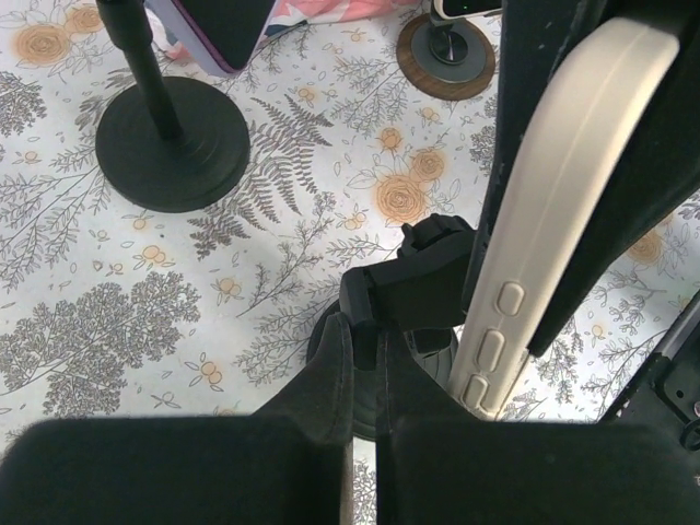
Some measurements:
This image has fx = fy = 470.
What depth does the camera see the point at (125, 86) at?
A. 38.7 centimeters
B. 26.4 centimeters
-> A.
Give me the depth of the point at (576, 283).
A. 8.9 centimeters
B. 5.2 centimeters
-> A.
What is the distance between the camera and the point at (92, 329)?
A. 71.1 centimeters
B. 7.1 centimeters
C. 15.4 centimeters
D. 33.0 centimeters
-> D.
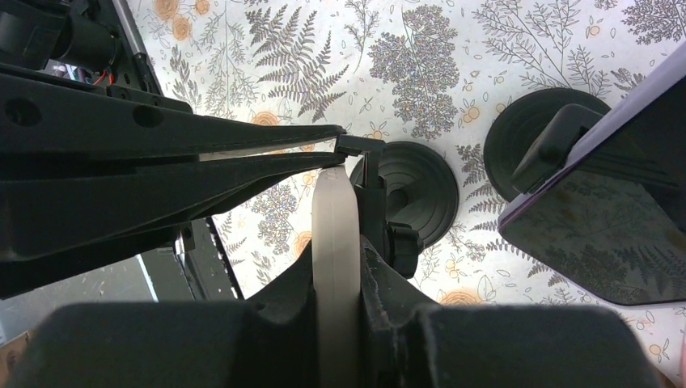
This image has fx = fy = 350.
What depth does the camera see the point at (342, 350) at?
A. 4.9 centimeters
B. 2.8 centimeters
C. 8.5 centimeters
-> C.
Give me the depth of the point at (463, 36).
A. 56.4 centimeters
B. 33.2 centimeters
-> B.
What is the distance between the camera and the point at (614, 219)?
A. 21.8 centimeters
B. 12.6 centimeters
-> B.
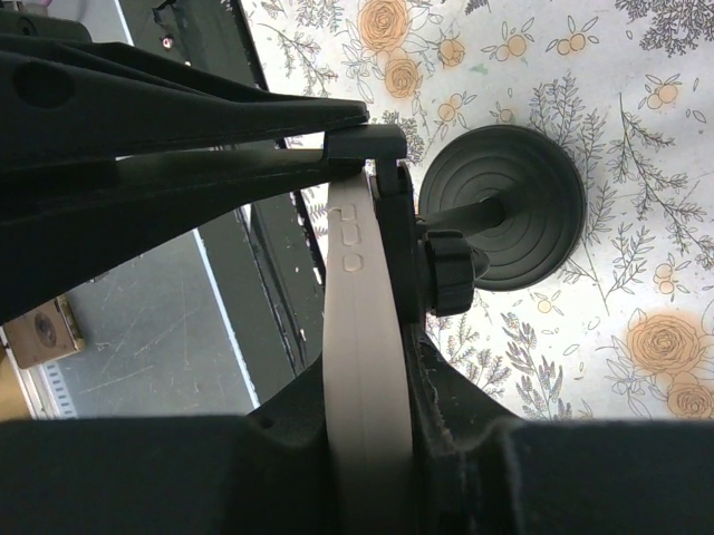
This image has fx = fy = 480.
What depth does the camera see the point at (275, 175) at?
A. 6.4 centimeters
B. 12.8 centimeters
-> B.
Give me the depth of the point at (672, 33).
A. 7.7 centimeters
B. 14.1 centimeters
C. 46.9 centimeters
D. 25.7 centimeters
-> D.
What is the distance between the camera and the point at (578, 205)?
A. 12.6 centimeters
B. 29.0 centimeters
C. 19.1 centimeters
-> B.
